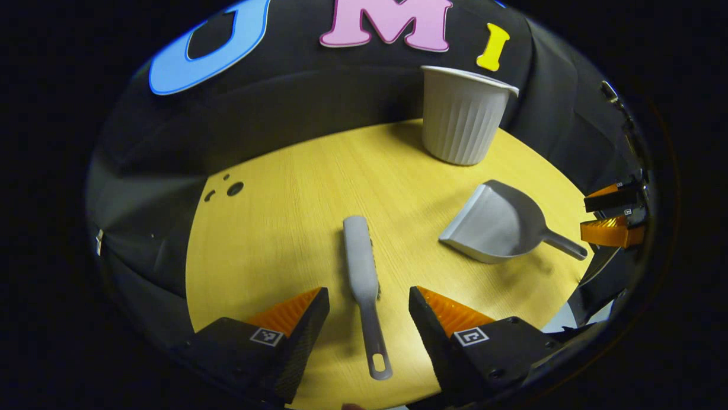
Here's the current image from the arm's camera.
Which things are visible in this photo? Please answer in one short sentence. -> The photo shows a hand brush, a dustpan, a waste bin, a wooden table, colourful letters, dark fabric and gripper fingers.
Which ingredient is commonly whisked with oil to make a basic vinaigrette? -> Vinegar.
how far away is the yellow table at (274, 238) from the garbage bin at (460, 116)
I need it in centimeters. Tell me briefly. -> Approximately 39.1 cm.
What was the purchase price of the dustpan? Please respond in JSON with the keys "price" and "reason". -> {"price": null, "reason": "The purchase price cannot be determined from the photo."}
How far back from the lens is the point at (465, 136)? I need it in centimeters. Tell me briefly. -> It's roughly 30.1 cm from the lens.
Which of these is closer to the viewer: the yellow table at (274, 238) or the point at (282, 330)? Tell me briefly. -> The point at (282, 330), I think.
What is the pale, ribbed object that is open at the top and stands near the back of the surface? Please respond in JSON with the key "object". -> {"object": "waste bin"}
